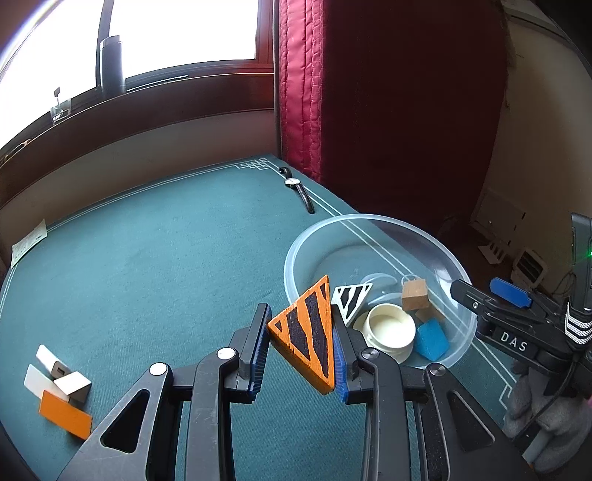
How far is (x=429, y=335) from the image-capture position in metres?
0.182

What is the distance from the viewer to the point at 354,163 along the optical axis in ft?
1.492

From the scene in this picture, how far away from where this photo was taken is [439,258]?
26.5cm

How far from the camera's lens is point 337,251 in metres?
0.297

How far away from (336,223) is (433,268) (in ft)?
0.494

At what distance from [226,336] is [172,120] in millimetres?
517

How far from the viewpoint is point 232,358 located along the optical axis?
7.5 cm

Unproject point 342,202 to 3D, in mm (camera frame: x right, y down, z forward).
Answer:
(82, -85, 393)

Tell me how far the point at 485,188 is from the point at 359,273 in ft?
6.307

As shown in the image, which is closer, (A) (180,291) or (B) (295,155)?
(A) (180,291)

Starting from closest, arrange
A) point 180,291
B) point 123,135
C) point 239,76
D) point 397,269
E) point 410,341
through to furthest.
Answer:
point 410,341 → point 180,291 → point 397,269 → point 123,135 → point 239,76

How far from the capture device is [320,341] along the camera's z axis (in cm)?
9.4

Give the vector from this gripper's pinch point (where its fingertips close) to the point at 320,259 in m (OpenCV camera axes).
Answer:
(0.030, -0.023, 0.151)

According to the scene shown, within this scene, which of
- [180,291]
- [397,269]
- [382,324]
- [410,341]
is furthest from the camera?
[397,269]

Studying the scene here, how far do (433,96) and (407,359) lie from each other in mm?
666

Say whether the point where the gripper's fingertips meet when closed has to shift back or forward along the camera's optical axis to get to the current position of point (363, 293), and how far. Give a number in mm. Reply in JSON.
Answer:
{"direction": "forward", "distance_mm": 77}

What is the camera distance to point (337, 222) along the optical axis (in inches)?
11.74

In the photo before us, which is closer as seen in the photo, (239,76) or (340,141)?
(340,141)

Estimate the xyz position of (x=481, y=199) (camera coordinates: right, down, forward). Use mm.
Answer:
(1558, -428, 1413)

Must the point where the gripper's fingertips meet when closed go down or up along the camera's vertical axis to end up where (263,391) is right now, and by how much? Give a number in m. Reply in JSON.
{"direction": "down", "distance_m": 0.083}

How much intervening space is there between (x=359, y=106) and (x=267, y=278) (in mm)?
378

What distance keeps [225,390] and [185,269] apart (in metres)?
0.225

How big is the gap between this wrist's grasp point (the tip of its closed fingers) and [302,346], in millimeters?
40

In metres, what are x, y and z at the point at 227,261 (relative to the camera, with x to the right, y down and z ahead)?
(-0.085, 0.013, 0.273)

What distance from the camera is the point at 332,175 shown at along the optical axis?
1.475 ft

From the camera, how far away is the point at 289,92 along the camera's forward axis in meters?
0.419

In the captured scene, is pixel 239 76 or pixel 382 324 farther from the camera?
pixel 239 76
